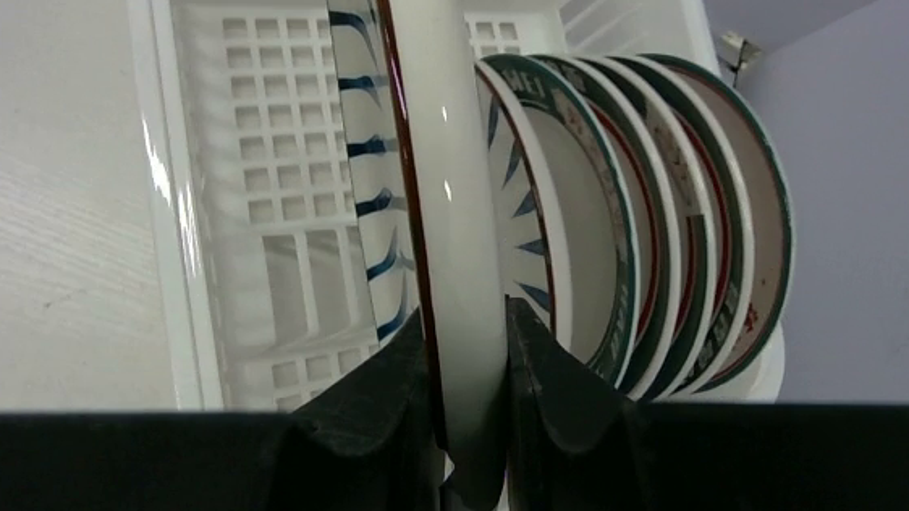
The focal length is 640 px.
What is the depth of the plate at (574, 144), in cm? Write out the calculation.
Physical size ≈ 14.3 cm
Edge pixels: (537, 61), (625, 369)
Size in the image = √((625 − 537)² + (369 − 61)²) = 320 px
Distance = focal length × physical size / size in the image = 640 × 14.3 / 320 = 28.6 cm
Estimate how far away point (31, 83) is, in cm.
35.3
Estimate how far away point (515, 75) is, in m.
0.32
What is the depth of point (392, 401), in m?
0.08
